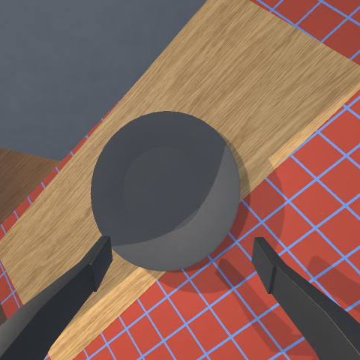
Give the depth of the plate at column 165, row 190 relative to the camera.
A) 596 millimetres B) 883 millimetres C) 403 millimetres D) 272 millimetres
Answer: D
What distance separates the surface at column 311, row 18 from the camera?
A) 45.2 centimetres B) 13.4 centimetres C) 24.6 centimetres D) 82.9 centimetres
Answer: C
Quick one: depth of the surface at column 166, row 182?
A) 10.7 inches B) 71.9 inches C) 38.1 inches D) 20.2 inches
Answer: A
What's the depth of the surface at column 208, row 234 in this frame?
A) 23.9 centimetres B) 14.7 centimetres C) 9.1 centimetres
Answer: A
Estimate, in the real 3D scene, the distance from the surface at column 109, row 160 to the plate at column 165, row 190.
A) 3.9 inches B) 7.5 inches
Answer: A
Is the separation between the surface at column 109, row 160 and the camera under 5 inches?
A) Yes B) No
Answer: B
